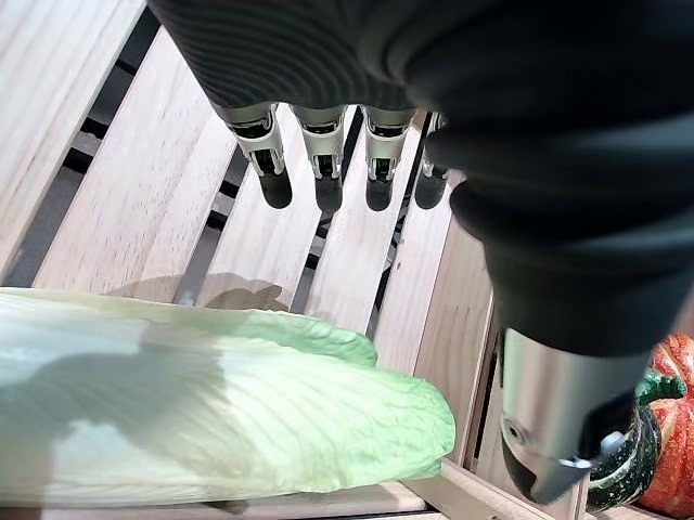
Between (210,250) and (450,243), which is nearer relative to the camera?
(210,250)

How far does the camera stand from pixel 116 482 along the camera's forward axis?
103 millimetres

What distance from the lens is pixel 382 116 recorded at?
4.62 inches

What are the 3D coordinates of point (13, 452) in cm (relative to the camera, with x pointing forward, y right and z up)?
(8.9, -9.1, -4.6)

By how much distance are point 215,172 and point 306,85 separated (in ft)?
0.48

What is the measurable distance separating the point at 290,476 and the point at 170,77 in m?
0.22

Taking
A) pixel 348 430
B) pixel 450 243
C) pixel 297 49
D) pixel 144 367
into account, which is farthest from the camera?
pixel 450 243

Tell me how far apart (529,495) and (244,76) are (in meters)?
0.11

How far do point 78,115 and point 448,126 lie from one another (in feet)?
0.66

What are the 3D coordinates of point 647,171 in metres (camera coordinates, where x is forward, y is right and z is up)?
(0.040, 0.035, 0.013)

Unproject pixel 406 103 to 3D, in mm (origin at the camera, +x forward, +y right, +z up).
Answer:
(90, 14, 47)

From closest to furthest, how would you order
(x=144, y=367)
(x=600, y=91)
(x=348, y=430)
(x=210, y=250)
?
(x=600, y=91), (x=144, y=367), (x=348, y=430), (x=210, y=250)

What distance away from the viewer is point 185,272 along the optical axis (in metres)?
0.20

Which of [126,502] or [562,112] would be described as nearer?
[562,112]

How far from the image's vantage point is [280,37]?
2.58 inches

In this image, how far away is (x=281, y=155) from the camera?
142mm

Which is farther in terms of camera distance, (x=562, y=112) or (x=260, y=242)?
(x=260, y=242)

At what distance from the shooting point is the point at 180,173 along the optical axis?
19.6 centimetres

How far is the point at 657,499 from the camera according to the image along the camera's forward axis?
33.7 cm

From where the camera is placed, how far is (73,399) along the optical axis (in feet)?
0.33

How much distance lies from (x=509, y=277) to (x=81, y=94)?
220 mm

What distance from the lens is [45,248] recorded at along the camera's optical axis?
163 mm
